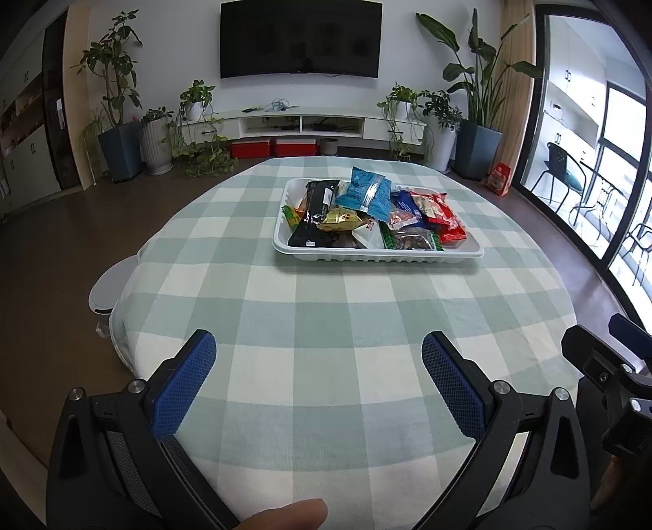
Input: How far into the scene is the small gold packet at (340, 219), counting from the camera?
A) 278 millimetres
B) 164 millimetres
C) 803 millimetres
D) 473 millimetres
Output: A
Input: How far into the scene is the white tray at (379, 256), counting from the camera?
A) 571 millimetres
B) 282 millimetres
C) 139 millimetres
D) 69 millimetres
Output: B
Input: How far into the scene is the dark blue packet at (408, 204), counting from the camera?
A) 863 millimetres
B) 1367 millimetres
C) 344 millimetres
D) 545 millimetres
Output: C
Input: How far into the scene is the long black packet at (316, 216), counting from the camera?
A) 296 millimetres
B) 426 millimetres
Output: A
